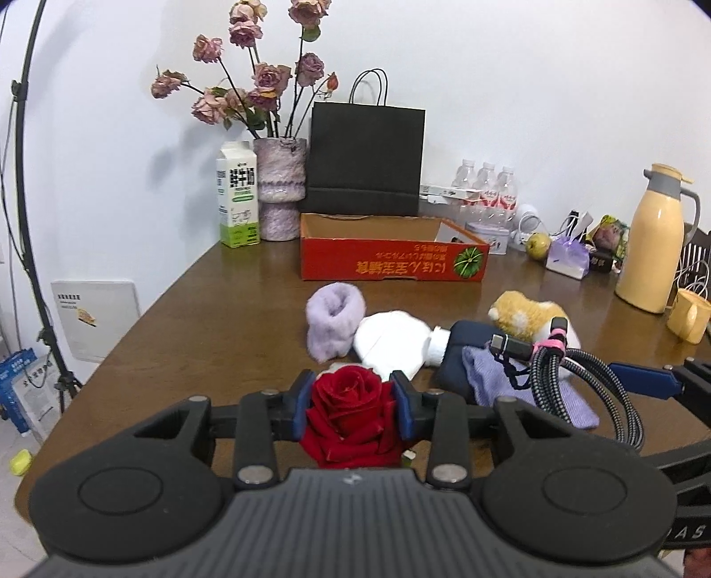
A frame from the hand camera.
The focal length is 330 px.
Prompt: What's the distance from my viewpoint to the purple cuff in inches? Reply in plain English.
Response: The distance from the camera to the purple cuff is 12.3 in.

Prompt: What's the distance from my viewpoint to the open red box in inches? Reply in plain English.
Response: The distance from the camera to the open red box is 21.2 in.

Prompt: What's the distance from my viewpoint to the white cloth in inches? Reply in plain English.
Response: The distance from the camera to the white cloth is 13.2 in.

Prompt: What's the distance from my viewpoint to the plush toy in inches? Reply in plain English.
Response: The distance from the camera to the plush toy is 13.6 in.

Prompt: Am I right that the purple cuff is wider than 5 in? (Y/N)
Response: N

